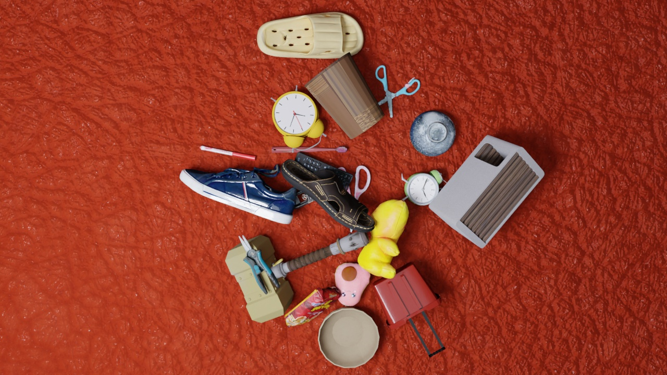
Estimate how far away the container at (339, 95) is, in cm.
113.9
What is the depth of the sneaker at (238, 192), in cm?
115.5
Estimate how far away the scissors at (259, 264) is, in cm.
109.8
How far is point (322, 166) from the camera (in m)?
1.180
